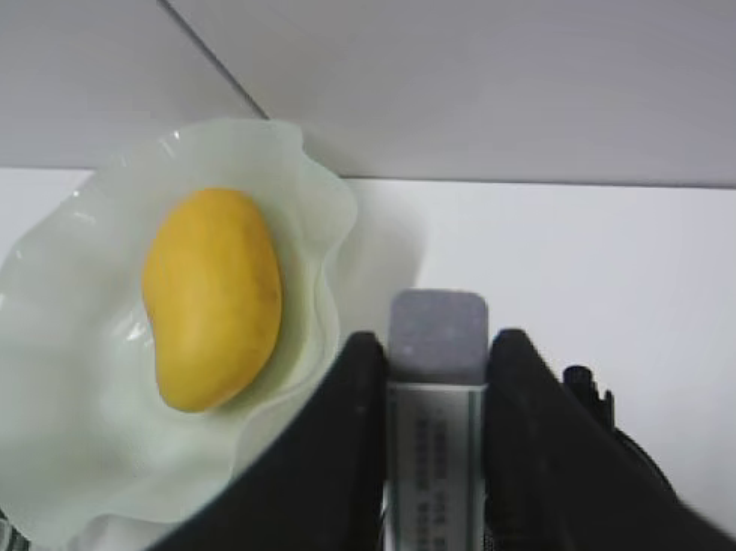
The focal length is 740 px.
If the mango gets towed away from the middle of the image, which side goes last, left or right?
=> Right
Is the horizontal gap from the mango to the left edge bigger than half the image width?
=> No
